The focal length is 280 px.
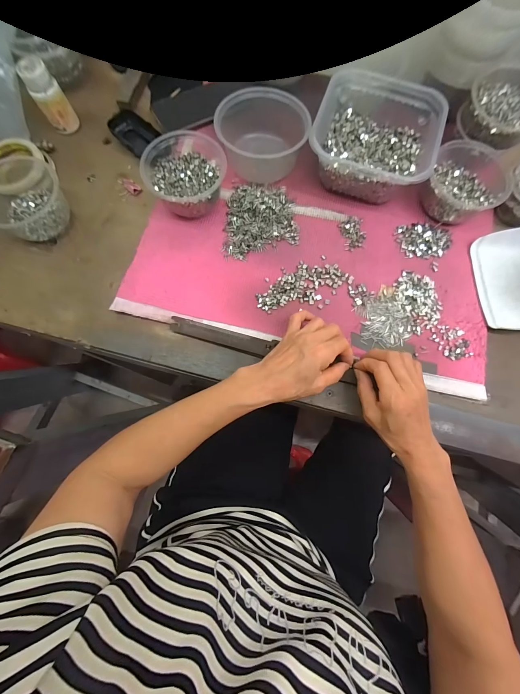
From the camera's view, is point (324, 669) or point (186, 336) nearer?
point (324, 669)

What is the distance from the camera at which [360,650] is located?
226mm

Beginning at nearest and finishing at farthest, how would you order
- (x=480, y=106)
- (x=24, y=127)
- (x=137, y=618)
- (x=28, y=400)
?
1. (x=137, y=618)
2. (x=480, y=106)
3. (x=24, y=127)
4. (x=28, y=400)

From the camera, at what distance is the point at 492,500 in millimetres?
790

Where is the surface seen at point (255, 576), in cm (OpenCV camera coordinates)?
(-0.4, 21.7, 25.9)

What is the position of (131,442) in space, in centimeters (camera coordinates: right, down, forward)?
(-14.0, 10.5, 30.5)

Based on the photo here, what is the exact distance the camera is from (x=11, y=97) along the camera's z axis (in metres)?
0.438

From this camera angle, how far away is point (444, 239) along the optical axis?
42.0 cm

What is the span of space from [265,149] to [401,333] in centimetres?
34.9

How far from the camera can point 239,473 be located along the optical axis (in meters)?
0.517

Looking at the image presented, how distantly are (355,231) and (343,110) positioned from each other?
20.2cm

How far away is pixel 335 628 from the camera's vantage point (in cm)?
23.2

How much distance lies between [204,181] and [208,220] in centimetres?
5.4

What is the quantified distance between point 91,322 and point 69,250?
12.4cm

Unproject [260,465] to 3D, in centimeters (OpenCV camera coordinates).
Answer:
(0.2, 22.7, 52.9)

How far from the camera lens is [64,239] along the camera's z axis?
433 mm

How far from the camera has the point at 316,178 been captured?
17.57 inches

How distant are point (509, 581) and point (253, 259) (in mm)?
620

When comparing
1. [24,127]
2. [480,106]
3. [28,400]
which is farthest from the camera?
[28,400]

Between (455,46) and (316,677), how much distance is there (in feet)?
2.470

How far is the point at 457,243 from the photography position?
0.423 meters

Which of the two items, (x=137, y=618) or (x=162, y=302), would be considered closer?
(x=137, y=618)

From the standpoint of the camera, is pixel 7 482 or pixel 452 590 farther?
pixel 7 482
